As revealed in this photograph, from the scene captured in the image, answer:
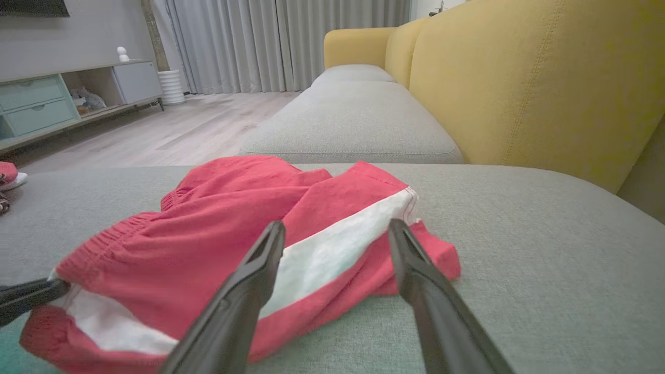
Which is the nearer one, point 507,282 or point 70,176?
point 507,282

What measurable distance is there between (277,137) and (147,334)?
1.804 ft

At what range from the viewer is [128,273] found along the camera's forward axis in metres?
0.153

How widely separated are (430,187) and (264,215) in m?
0.234

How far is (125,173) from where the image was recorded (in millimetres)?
414

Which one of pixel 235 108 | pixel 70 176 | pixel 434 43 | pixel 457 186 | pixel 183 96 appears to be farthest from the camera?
pixel 183 96

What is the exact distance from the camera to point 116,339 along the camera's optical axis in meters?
0.138

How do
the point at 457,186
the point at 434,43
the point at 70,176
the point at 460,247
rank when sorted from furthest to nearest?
the point at 434,43 → the point at 70,176 → the point at 457,186 → the point at 460,247

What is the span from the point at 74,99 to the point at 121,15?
120.4cm

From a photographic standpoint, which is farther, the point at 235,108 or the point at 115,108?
the point at 235,108

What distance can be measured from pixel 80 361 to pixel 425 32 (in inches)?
58.77

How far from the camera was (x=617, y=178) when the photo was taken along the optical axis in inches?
20.55

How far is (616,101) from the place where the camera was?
0.437 m

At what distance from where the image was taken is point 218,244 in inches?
6.74

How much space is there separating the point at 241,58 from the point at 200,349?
13.108 feet

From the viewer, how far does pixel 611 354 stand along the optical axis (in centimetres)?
15.3

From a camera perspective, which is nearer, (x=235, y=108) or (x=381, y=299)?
(x=381, y=299)

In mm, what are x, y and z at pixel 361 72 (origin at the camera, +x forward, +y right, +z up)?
(1810, 203, 958)

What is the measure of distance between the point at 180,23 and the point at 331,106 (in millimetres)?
3622

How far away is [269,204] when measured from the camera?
0.191 meters

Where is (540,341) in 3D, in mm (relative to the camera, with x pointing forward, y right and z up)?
(162, 137, -88)

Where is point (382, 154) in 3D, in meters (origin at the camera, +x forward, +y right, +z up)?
(0.574, 0.111, 0.119)

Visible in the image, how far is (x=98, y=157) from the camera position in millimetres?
1583
